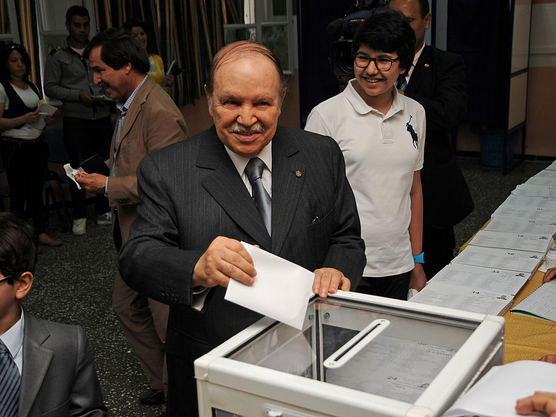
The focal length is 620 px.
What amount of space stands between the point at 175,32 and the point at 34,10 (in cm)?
171

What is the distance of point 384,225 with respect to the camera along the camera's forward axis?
2.09 meters

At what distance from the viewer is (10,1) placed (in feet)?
17.9

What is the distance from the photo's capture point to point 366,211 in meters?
2.09

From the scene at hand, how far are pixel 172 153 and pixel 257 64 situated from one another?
0.94 ft

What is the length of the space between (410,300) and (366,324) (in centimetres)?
106

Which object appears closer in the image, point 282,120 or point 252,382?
point 252,382

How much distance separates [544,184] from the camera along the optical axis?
11.3ft

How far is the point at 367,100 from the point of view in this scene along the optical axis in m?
2.10

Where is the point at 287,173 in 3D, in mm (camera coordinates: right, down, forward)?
(20, -76, 1371)

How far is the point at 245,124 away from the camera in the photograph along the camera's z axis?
124 cm

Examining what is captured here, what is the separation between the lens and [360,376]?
100cm

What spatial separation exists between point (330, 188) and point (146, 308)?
4.79 feet

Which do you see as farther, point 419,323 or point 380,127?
point 380,127

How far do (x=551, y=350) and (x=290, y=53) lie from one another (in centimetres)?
695

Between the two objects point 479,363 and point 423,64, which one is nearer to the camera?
point 479,363

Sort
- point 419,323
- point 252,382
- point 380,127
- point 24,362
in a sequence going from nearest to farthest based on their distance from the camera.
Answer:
point 252,382, point 419,323, point 24,362, point 380,127

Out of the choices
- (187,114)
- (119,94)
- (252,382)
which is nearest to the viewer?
(252,382)

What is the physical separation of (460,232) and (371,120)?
124 inches

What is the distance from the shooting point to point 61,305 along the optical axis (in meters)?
3.85

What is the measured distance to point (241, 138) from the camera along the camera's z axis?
1.27m

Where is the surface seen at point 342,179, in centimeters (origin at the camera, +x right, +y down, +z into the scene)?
(15, -7, 148)

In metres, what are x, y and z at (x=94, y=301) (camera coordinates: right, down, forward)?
(-1.15, 0.58, 3.90)
